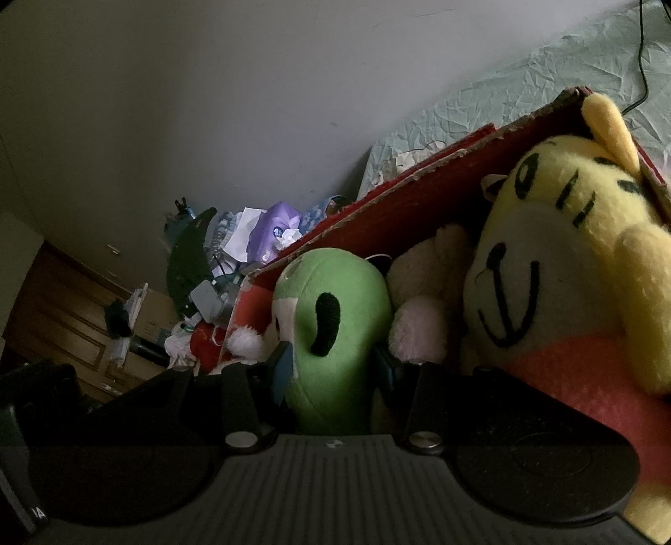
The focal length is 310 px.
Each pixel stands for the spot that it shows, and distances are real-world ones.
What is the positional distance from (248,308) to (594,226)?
256 mm

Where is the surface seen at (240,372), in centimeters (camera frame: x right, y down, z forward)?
(-2.9, 3.0, 8.8)

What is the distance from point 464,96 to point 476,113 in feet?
0.216

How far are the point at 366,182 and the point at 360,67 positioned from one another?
0.196 meters

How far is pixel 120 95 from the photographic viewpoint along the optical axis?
0.514m

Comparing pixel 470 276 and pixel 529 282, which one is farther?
pixel 470 276

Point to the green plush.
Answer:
(336, 327)

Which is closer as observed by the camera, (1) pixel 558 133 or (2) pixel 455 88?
(1) pixel 558 133

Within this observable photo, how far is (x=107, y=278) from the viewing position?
6.183ft

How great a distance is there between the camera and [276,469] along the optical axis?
48 millimetres

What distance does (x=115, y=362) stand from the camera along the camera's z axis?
0.940 m

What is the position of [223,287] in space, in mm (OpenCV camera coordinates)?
(-225, 31, 594)

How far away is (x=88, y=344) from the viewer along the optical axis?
6.136 ft

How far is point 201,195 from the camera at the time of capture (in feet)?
2.641

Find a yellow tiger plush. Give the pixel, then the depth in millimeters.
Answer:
(566, 260), 73 millimeters

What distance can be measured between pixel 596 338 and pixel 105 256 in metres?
2.030

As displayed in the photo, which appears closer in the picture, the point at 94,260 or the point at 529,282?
the point at 529,282

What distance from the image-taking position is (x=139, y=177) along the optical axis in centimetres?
78.4

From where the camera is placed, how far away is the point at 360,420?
0.407ft
